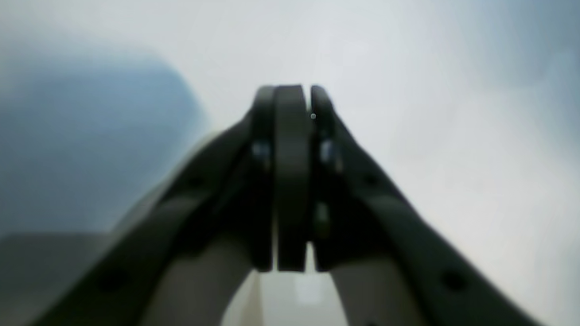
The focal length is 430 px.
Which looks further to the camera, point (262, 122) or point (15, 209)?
point (15, 209)

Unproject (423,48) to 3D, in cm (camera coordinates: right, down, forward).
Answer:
(5.1, -4.4, 16.2)

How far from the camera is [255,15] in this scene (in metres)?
0.158

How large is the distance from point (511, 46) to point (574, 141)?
0.144 ft

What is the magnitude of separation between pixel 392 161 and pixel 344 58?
4.2cm

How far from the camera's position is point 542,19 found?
0.538ft

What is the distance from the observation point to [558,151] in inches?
6.50

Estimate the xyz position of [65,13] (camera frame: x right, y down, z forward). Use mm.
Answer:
(-82, -55, 154)

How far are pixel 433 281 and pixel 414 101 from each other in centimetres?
10.8

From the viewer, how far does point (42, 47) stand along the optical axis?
0.504ft

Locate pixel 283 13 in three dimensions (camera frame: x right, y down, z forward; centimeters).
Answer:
(-0.2, -5.6, 15.9)

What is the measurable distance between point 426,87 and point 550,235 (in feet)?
0.242

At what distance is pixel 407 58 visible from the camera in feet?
0.530

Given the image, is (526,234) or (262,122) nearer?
(262,122)

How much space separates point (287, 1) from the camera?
0.521 ft

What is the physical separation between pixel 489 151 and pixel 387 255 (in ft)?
0.363

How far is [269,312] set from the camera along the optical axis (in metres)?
0.160

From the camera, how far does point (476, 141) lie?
0.536ft

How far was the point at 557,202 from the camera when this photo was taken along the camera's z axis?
166 millimetres

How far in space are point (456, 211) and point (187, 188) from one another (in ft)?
0.372
